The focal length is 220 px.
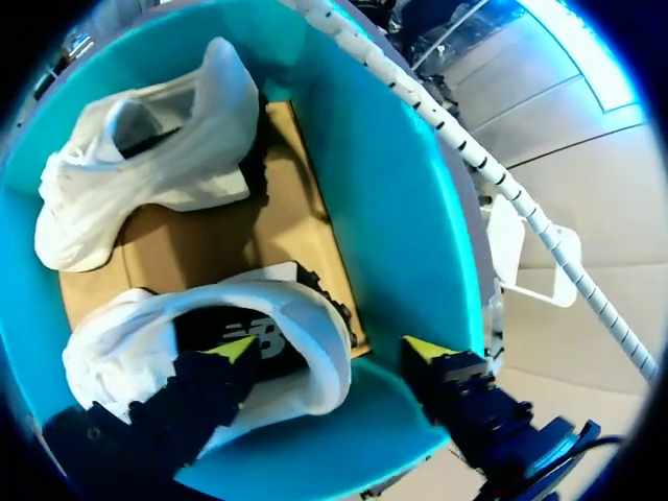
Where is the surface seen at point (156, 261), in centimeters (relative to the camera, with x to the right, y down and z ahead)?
(-16.2, 0.5, 15.6)

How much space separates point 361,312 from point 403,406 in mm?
101

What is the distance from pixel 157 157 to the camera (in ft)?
0.284

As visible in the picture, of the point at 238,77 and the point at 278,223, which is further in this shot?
the point at 278,223

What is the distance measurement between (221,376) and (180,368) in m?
0.017

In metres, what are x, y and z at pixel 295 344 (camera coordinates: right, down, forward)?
(-0.014, 0.034, 0.079)

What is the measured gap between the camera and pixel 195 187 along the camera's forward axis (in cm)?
13.6

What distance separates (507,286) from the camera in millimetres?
793

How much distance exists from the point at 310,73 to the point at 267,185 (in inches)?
4.24

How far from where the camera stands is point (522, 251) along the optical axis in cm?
102.4

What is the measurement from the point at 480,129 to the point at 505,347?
1.629m

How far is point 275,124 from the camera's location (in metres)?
0.193

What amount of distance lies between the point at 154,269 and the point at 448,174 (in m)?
0.229

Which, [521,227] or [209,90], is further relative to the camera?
[521,227]

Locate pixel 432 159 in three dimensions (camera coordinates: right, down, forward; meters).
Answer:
(0.040, -0.039, 0.076)

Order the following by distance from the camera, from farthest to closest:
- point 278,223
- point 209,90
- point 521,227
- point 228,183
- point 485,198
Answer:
point 485,198 → point 521,227 → point 278,223 → point 228,183 → point 209,90

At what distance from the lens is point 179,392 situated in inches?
1.95

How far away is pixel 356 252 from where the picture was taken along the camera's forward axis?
0.169 meters

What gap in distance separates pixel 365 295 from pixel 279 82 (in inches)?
8.59

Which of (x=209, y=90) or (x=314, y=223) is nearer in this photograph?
(x=209, y=90)

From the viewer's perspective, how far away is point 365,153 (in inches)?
4.44

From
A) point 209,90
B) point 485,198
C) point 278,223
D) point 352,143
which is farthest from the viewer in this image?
point 485,198

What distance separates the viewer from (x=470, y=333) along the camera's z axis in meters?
0.078
